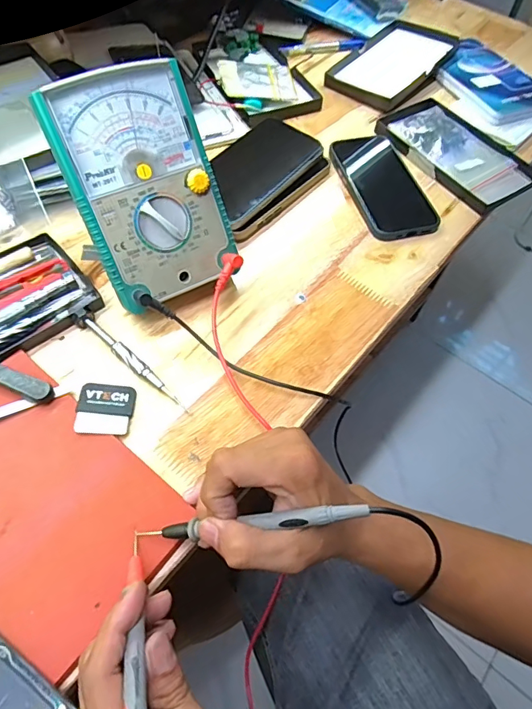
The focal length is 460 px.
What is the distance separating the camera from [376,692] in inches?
15.62

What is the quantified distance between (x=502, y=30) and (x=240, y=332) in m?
0.759

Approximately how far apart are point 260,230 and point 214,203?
0.090 metres

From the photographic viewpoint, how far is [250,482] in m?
0.254

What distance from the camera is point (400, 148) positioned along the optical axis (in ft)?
1.746

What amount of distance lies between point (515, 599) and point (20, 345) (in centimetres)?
40.6

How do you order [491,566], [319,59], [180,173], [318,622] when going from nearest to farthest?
[491,566], [180,173], [318,622], [319,59]

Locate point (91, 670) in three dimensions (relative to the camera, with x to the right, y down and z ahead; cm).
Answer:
(-8.4, 15.2, 22.1)

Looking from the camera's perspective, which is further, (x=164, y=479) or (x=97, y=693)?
(x=164, y=479)

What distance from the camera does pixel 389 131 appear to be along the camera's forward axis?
0.542 m

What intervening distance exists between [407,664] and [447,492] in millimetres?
804

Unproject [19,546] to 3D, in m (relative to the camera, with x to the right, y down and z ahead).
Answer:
(-0.154, 0.120, 0.286)

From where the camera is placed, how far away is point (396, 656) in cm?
40.9

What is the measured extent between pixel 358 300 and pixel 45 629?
0.334m

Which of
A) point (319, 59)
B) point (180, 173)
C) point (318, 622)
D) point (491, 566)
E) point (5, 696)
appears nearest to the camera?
point (5, 696)

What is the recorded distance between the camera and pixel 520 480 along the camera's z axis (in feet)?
3.754

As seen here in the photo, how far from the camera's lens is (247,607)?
0.482 metres

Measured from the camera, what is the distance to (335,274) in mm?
433

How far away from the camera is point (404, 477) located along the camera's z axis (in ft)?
3.696

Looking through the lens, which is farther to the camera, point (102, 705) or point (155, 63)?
point (155, 63)

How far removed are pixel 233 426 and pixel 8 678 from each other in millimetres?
194

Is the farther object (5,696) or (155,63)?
(155,63)

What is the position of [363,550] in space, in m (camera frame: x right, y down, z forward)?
(0.064, 0.128, 0.300)
